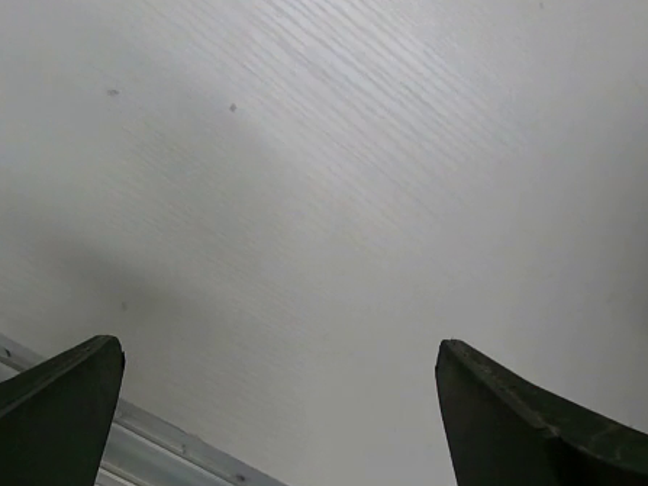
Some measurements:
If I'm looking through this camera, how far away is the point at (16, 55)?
256 mm.
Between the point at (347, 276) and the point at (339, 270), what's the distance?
5 mm.
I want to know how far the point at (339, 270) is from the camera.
309 mm.
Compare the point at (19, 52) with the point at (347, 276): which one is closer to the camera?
The point at (19, 52).
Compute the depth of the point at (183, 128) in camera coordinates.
277 mm.
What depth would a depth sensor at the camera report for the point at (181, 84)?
273 mm.
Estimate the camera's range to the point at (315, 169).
295 mm.
